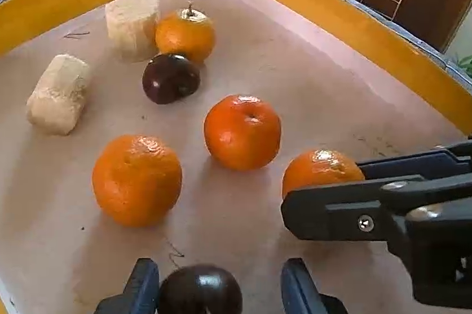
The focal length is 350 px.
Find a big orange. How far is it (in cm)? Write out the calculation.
Position in the image: (314, 167)
Endpoints: (283, 177), (354, 161)
Size in pixels = √((354 − 283)² + (177 − 161)²) = 73 px
True size ≈ 3.1 cm
Depth = focal length × true size / size in pixels = 350 × 3.1 / 73 = 14.9 cm
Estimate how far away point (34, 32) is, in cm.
19.5
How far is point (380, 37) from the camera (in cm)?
17.3
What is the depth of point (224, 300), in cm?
11.2
